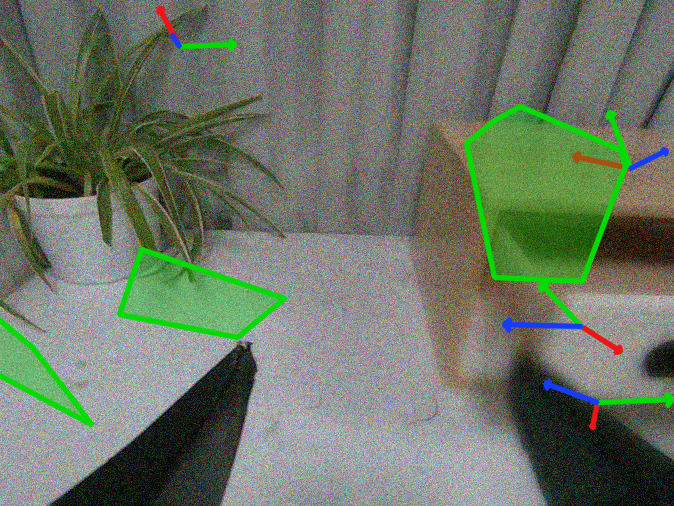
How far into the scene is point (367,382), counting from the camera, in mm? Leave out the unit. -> 432
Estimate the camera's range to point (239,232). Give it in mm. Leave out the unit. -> 703
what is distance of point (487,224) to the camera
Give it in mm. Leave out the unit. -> 331
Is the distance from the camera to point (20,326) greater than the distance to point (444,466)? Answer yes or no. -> yes
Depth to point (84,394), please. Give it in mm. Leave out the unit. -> 405
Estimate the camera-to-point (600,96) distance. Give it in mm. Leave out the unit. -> 550
